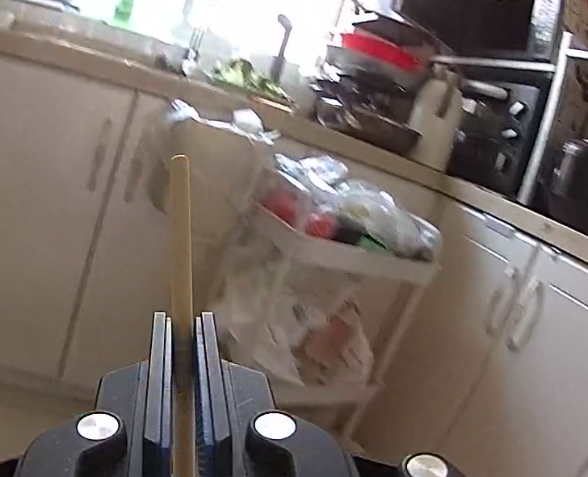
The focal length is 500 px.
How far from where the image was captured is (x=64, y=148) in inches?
34.05

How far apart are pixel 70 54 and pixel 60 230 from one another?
35.2 centimetres

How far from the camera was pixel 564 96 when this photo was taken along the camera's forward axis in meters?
1.136

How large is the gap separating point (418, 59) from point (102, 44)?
906mm

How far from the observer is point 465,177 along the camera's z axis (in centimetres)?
134.0

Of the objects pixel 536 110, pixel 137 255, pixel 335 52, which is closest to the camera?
pixel 137 255

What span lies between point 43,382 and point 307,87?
1.111m

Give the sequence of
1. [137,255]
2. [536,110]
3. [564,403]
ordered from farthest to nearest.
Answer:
1. [536,110]
2. [137,255]
3. [564,403]

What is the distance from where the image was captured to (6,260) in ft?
2.928

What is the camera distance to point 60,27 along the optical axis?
48.40 inches

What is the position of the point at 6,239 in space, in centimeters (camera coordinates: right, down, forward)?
(-57.0, 0.8, 87.8)

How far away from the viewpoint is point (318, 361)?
1.085 meters

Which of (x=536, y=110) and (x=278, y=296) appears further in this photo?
(x=536, y=110)

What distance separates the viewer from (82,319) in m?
0.993

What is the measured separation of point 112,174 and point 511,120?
3.340 ft

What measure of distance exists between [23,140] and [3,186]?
10.3 cm

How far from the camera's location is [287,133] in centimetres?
102.0

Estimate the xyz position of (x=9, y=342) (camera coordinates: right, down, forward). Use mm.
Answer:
(-614, 244, 952)

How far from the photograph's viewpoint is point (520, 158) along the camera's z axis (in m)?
1.188

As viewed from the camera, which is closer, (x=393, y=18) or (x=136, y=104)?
(x=136, y=104)

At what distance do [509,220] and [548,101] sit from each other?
1.331ft

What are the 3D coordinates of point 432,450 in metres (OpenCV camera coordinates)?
(0.329, 0.467, 1.014)
